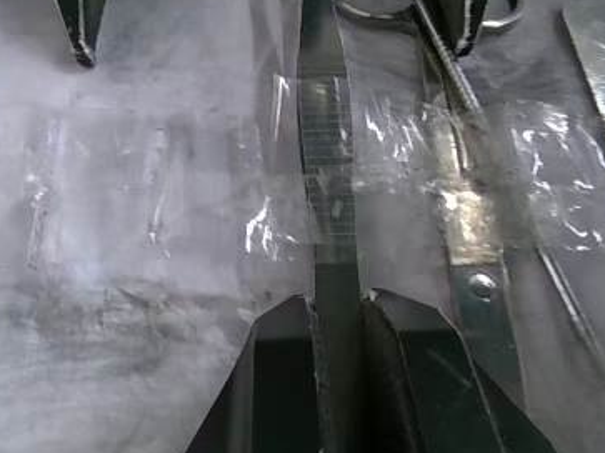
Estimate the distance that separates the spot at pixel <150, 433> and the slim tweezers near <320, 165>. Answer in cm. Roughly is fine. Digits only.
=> 6
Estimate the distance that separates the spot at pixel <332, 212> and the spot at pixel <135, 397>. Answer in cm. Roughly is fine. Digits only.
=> 5
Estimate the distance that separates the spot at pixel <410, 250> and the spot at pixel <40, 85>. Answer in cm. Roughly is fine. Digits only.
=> 8
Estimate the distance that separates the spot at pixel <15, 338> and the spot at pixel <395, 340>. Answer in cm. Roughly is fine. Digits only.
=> 6
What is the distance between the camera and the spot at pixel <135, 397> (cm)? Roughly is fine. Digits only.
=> 10
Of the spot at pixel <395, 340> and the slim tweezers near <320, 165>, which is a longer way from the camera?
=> slim tweezers near <320, 165>
